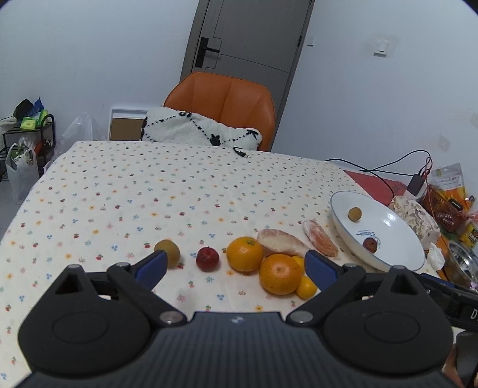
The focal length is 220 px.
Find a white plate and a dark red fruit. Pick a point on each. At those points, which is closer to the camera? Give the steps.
White plate: pixel (399, 244), depth ≈ 32.3 cm
Dark red fruit: pixel (206, 258), depth ≈ 21.3 cm
Compare the depths: 21.3 < 32.3
Closer to the camera: dark red fruit
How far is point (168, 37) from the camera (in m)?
1.18
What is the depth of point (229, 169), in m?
0.43
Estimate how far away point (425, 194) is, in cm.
59.6
